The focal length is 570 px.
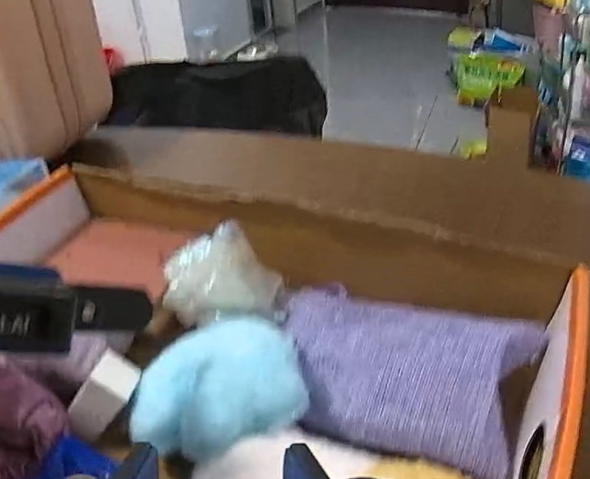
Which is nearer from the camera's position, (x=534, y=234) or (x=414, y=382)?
(x=414, y=382)

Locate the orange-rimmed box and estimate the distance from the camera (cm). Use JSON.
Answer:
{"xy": [573, 382], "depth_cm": 19.3}

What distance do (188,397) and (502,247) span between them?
16.3 cm

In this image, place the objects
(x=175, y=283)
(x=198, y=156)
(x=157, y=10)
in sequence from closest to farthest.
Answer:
(x=175, y=283) < (x=198, y=156) < (x=157, y=10)

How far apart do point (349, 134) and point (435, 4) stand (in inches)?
97.23

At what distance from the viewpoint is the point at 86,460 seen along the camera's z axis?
21.6 centimetres

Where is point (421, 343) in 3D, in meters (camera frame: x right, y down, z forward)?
(0.058, 0.046, 0.256)

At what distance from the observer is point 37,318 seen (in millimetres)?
153

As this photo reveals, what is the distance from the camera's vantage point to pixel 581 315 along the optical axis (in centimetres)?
22.2

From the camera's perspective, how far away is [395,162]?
1.594 feet

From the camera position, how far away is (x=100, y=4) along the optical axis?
2.638 metres

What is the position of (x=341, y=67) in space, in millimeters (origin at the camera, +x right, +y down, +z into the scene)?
(276, -969, 3129)

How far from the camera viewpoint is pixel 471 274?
0.278 metres

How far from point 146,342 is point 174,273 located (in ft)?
0.136

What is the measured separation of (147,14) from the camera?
2623mm

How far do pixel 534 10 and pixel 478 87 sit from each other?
19.42 inches

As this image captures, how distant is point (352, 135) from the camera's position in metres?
2.360

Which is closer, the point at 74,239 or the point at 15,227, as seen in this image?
the point at 15,227
